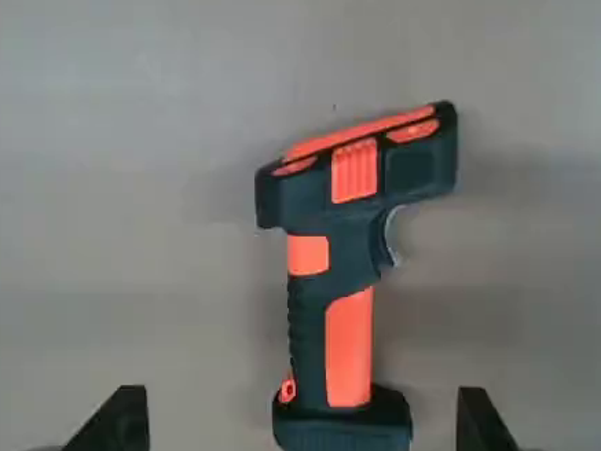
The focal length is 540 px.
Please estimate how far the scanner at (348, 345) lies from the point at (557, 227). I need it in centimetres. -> 13.6cm
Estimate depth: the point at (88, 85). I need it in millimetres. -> Around 297mm.
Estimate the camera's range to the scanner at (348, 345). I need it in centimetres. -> Approximately 27.2cm.
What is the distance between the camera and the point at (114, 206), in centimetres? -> Roughly 30.8cm from the viewpoint.
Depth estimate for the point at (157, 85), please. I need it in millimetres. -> The camera is 295mm from the point at (157, 85).
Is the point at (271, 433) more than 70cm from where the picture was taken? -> No.
